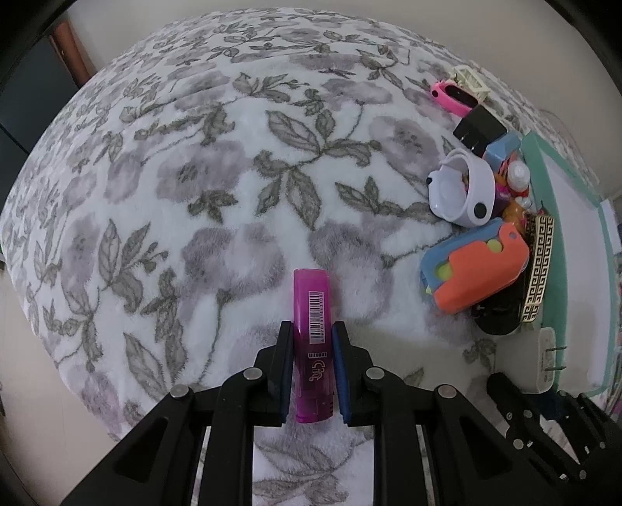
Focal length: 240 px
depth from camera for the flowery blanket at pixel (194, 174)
14.9cm
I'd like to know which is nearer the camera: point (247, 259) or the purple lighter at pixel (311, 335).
the purple lighter at pixel (311, 335)
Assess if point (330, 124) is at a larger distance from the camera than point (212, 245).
yes
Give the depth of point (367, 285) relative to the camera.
13.4cm
